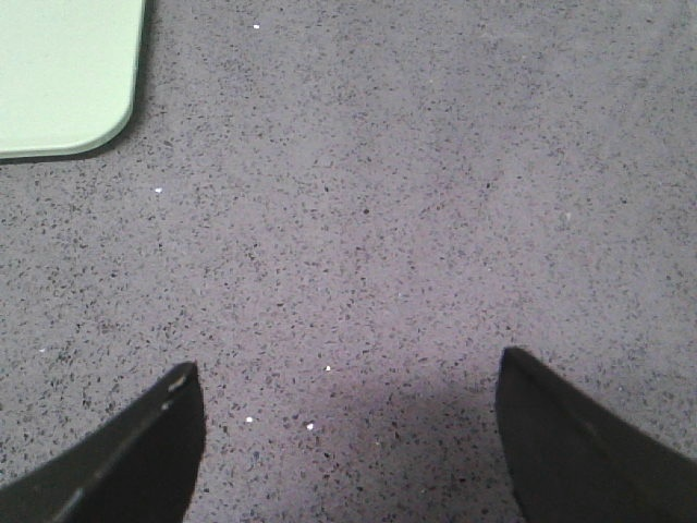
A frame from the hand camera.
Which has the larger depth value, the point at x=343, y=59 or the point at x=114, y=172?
The point at x=343, y=59 is more distant.

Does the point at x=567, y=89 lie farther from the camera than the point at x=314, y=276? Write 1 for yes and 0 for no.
1

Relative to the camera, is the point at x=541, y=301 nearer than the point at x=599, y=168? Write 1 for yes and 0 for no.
1

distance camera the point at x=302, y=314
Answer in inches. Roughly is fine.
It's about 11in away.

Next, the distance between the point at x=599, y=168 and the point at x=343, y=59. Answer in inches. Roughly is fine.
Roughly 7in.

